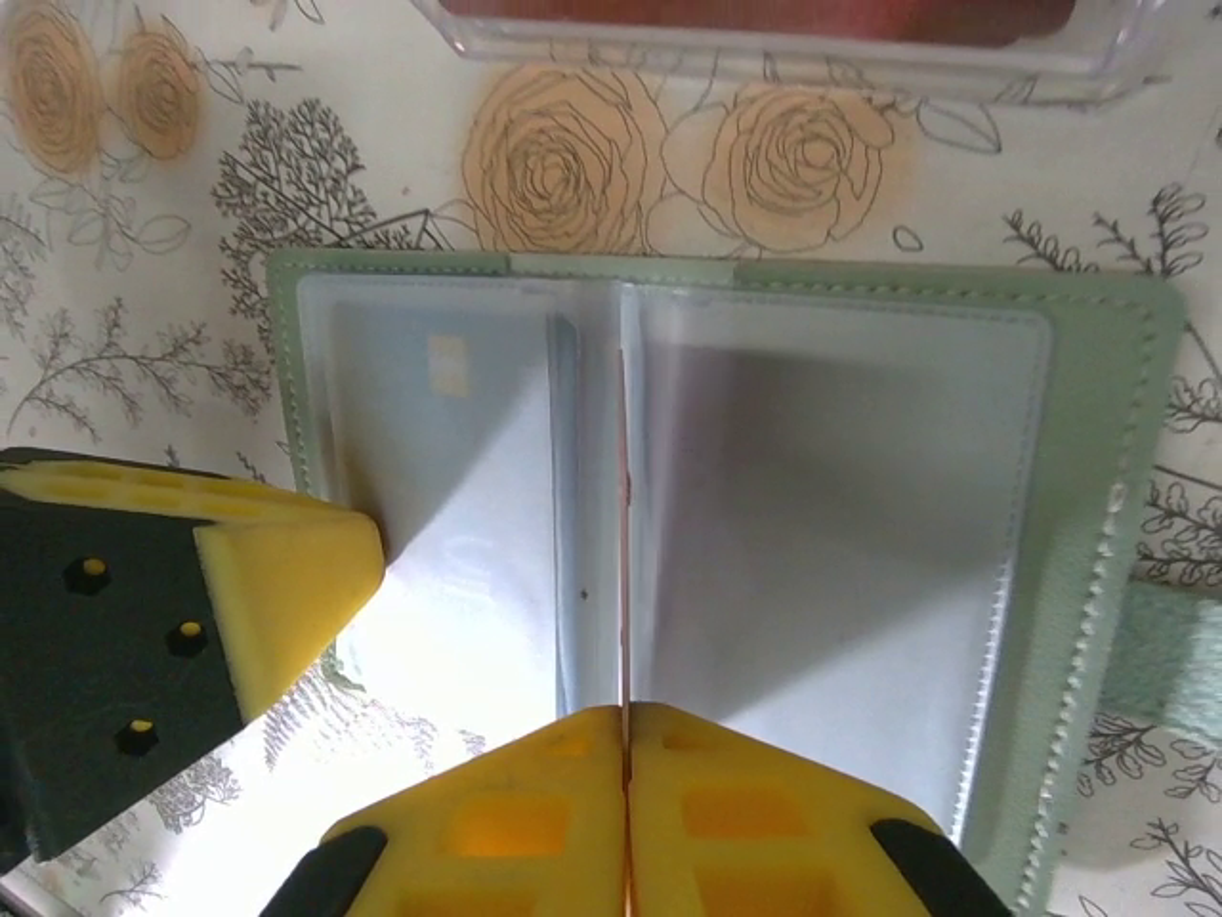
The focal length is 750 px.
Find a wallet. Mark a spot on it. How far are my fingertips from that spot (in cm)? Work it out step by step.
Where the fingertips would meet: pixel (626, 742), depth ≈ 9.3 cm
Wallet: pixel (816, 507), depth ≈ 12.4 cm
Ahead = object depth - fingertip depth = 12.4 - 9.3 = 3.1 cm
Right of the fingertips ≈ 3.2 cm
Down from the fingertips ≈ -2.7 cm
Total distance = sqrt(ahead^2 + right^2 + down^2) = sqrt(3.1^2 + 3.2^2 + (-2.7)^2) = 5.2 cm
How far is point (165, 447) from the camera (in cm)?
20.1
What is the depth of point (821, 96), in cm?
10.7
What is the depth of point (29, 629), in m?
0.109
